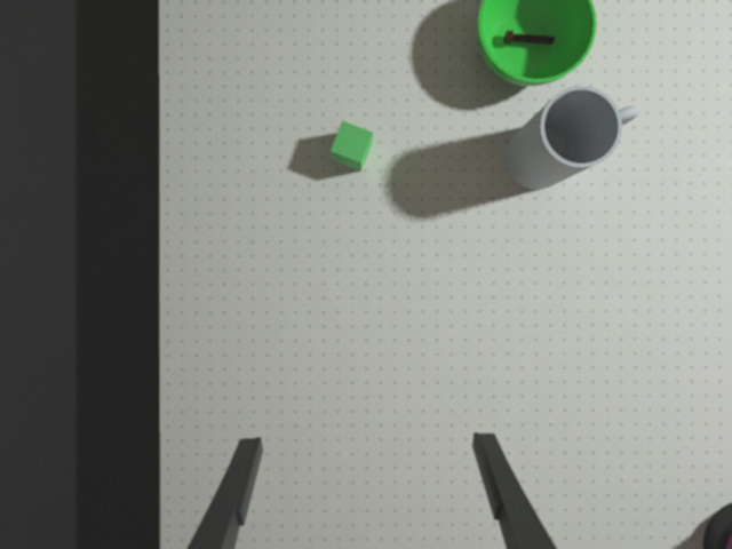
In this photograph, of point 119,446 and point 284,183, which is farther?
point 119,446

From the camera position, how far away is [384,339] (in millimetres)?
435

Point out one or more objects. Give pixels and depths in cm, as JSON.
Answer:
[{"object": "mug", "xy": [570, 134], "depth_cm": 41.9}, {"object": "cube", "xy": [351, 145], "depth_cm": 40.4}, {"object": "bowl", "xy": [539, 21], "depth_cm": 43.2}]

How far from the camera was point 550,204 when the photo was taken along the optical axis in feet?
1.431

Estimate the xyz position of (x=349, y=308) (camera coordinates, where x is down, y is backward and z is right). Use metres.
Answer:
(0.034, -0.435, -0.017)

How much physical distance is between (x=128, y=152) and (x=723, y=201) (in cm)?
75.2

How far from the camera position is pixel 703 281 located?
436 millimetres

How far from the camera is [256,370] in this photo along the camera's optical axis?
43.4 cm

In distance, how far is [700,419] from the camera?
0.435m

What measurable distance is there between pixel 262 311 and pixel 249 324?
18 millimetres

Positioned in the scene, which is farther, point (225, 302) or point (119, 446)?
point (119, 446)

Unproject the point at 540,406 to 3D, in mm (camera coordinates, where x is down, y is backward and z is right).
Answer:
(134, -435, 176)

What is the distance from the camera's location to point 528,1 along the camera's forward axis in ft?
1.390

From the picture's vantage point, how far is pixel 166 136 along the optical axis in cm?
43.5

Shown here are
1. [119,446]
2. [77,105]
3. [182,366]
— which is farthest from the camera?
[119,446]

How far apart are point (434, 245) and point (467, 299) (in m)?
0.064

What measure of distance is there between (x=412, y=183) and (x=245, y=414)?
0.288m

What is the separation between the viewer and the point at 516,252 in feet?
1.429
